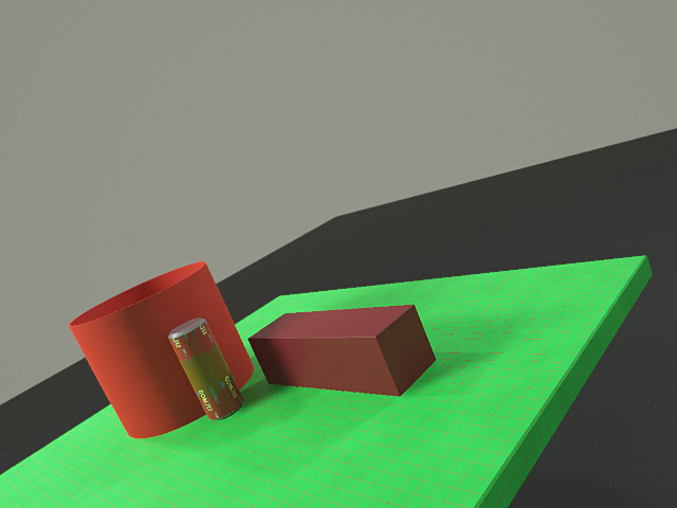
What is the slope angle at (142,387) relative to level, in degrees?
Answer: 90
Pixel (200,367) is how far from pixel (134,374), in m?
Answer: 0.105
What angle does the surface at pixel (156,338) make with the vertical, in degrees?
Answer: 0
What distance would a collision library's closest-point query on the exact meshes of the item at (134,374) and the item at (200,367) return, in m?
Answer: 0.005
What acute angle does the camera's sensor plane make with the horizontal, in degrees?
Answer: 79
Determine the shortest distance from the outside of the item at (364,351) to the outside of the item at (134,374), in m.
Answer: 0.052
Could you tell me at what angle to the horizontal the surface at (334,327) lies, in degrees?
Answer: 0
